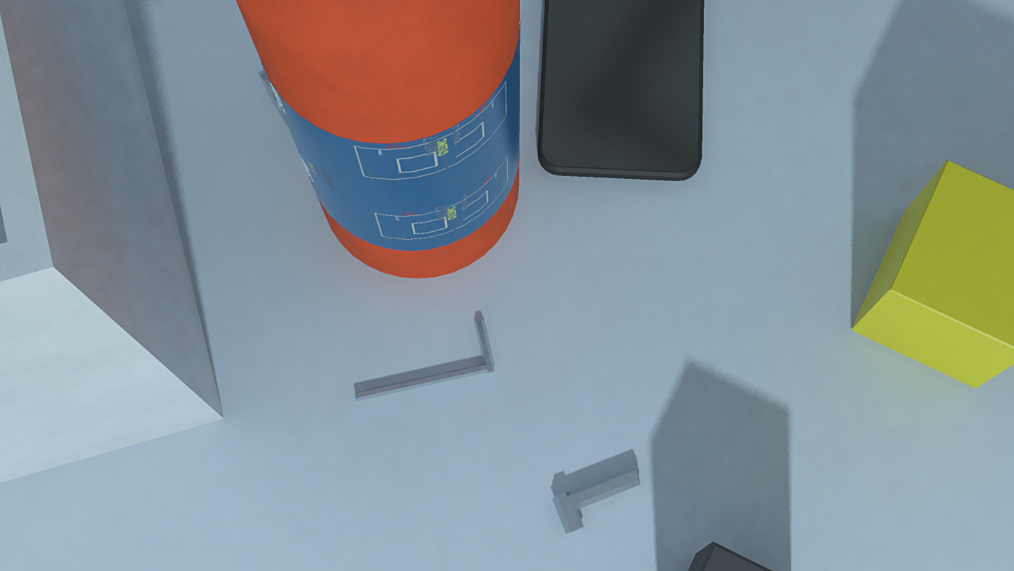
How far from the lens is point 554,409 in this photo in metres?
0.576

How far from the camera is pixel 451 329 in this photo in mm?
586

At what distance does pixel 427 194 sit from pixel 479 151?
2.7 centimetres

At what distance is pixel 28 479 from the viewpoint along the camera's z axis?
0.569 m

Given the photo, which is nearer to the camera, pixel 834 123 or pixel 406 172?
pixel 406 172

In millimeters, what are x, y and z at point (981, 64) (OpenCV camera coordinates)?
(214, -100, 618)

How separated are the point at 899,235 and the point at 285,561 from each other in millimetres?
288

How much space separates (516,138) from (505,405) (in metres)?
0.117

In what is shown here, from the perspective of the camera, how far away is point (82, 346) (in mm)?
433

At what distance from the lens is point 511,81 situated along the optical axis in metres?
0.464

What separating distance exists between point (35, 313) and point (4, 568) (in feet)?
0.688

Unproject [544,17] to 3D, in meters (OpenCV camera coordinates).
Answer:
(0.017, -0.121, 0.619)

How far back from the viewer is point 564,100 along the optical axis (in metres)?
0.606

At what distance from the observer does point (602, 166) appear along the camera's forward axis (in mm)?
597

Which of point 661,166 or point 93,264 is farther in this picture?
point 661,166

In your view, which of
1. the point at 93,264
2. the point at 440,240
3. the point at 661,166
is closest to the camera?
the point at 93,264

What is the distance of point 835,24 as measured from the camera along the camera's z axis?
2.047ft
